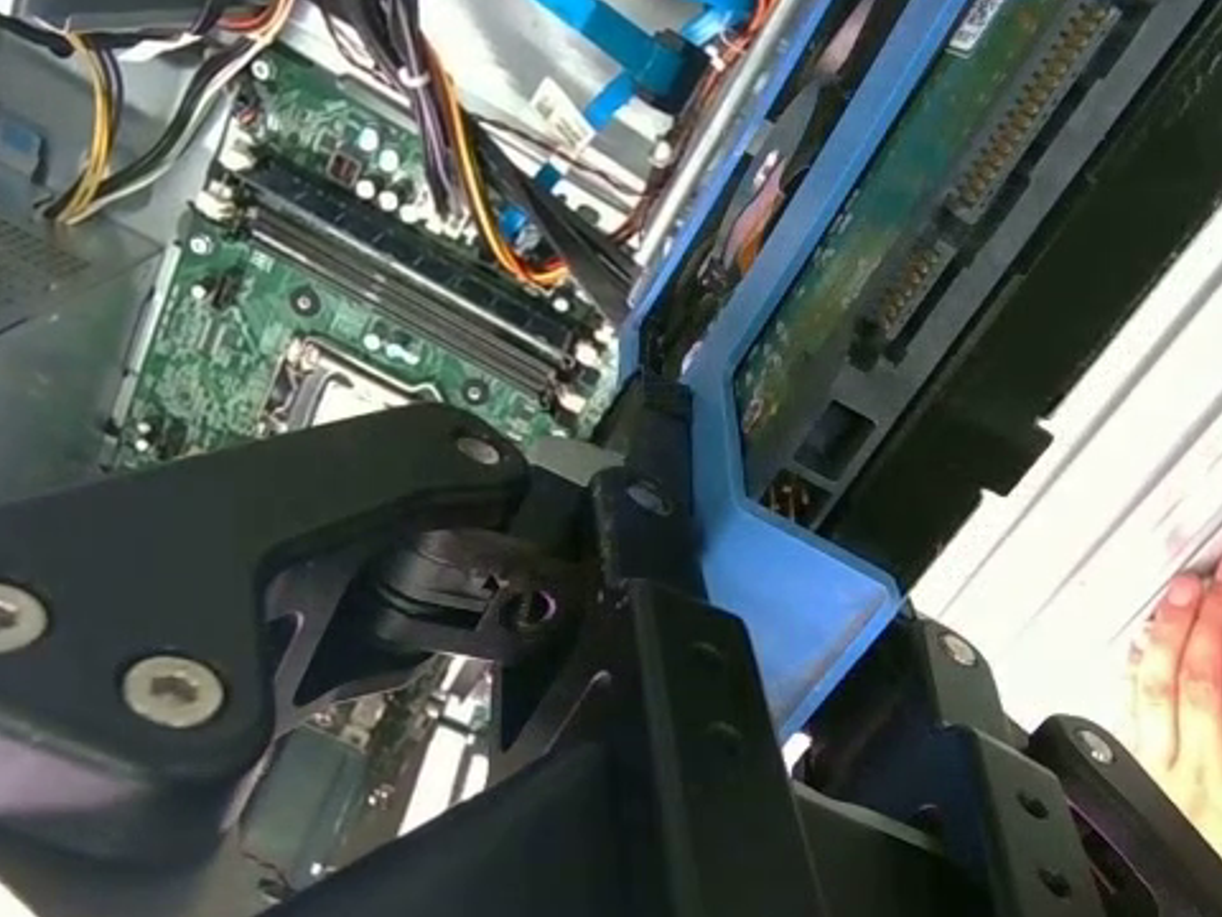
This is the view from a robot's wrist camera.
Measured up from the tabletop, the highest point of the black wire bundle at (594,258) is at 8.3 cm.
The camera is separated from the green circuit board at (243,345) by 41.1 cm.
